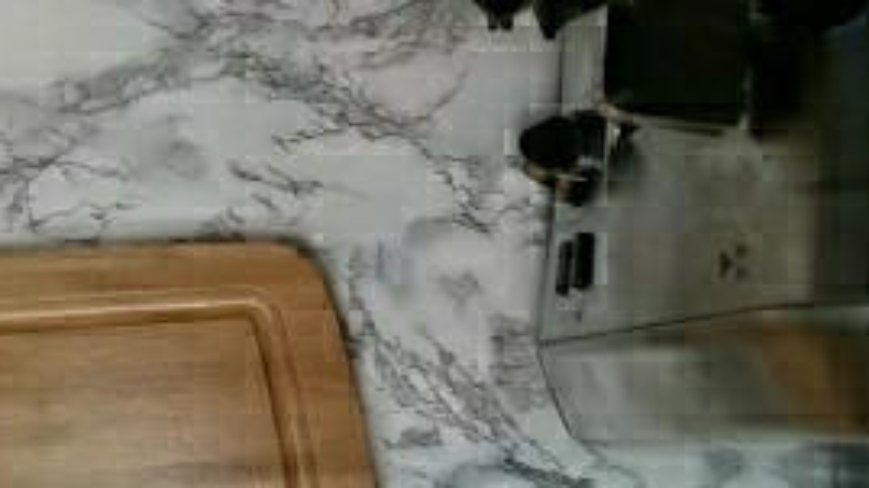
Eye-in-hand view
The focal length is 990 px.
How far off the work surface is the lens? 325 mm
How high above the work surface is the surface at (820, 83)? 161 mm
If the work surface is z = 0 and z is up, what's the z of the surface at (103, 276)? 17 mm
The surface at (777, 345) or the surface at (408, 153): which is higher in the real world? The surface at (777, 345)
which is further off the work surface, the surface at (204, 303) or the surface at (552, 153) The surface at (552, 153)
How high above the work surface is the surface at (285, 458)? 17 mm
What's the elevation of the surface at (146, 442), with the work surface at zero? 18 mm
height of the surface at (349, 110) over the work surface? 0 mm
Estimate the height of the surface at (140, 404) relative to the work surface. 18 mm
